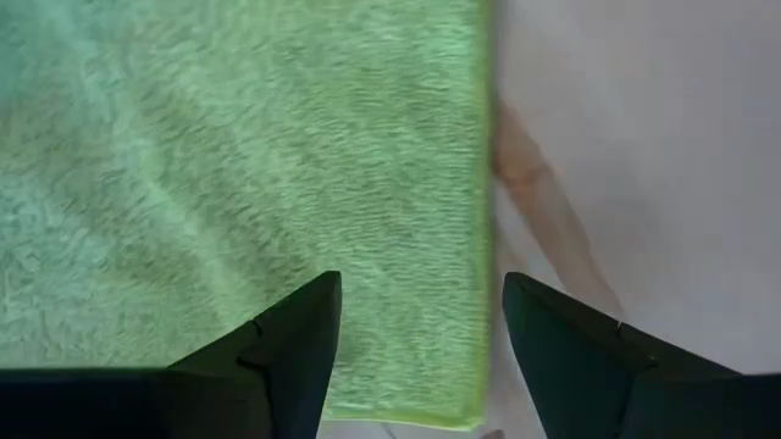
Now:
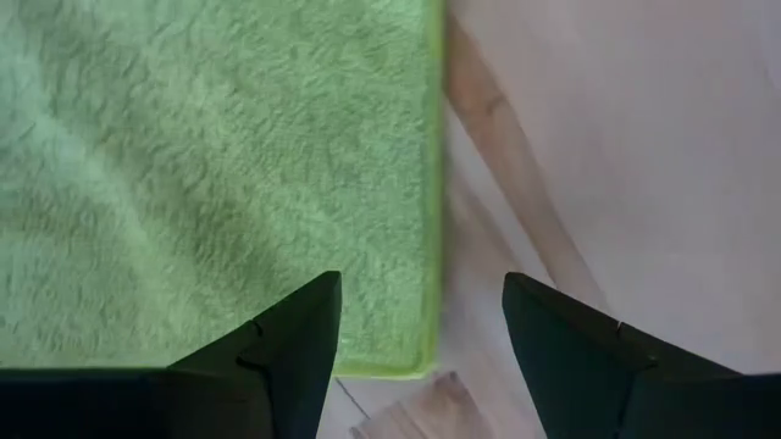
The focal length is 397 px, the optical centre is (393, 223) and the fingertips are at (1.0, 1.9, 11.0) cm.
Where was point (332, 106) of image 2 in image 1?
[386, 173]
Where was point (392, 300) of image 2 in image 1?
[441, 352]
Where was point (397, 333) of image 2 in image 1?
[445, 384]
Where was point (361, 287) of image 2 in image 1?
[412, 338]
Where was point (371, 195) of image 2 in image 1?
[422, 254]
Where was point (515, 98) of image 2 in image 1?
[557, 166]
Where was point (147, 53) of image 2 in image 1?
[234, 131]
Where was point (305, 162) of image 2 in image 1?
[362, 223]
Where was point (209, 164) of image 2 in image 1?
[280, 224]
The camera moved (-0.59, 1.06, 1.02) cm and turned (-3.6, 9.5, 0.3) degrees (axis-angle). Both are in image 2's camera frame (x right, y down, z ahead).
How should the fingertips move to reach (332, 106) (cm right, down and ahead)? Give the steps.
Match in image 1: (386, 173)
Lens distortion: small
With the camera's turn undone = (386, 173) rotated by (3.6, -9.5, -0.3) degrees = (319, 147)
Parallax in y = 147 - 106 = 41 px
Pixels from centre = 147 - 223 = -76 px
Depth = (focal length * move down - pixels from centre * move ahead) / parallax = (397 * 1.06 - (-76) * 1.02) / 41 = (420.82 - (-77.52)) / 41 = 498.34 / 41 = 12.2 cm
Right of the camera = (x - centre x) * depth / focal length = (332 - 393) * 12.2 / 397 = -1.9 cm
Down from the camera = (y - centre y) * depth / focal length = (106 - 223) * 12.2 / 397 = -3.6 cm
Offset = (right, down, depth) - fingertips = (-1.9, -3.6, 12.2) - (1.0, 1.9, 11.0) = (-2.9, -5.5, 1.2) cm
Between the fingers? no
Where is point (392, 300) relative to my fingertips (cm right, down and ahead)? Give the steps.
Match in image 1: (441, 352)
Lens distortion: small
With the camera's turn undone = (441, 352) rotated by (3.6, -9.5, -0.3) degrees = (375, 324)
Parallax in y = 324 - 300 = 24 px
Pixels from centre = 324 - 223 = 101 px
Depth = (focal length * move down - pixels from centre * move ahead) / parallax = (397 * 1.06 - 101 * 1.02) / 24 = (420.82 - 103.02) / 24 = 317.8 / 24 = 13.2 cm
Right of the camera = (x - centre x) * depth / focal length = (392 - 393) * 13.2 / 397 = 0.0 cm
Down from the camera = (y - centre y) * depth / focal length = (300 - 223) * 13.2 / 397 = 2.6 cm
Offset = (right, down, depth) - fingertips = (0.0, 2.6, 13.2) - (1.0, 1.9, 11.0) = (-1.0, 0.7, 2.2) cm
Between the fingers? no
